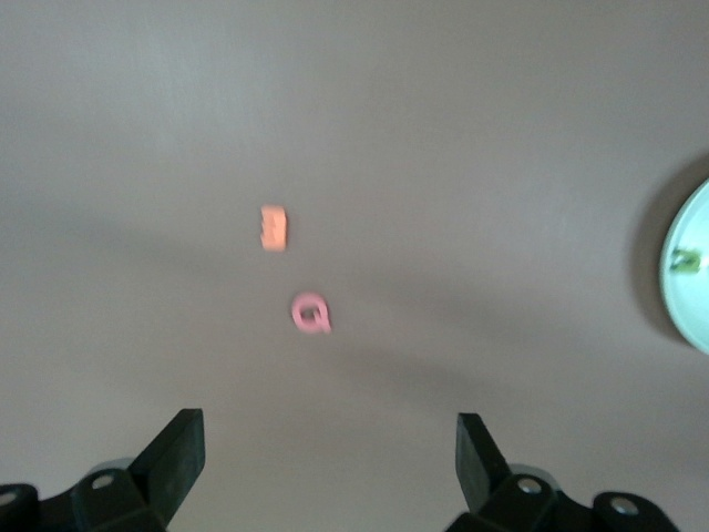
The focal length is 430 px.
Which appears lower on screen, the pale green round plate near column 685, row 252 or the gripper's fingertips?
The gripper's fingertips.
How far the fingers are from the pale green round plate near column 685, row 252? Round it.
16 inches.
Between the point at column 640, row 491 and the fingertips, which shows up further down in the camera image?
The point at column 640, row 491.
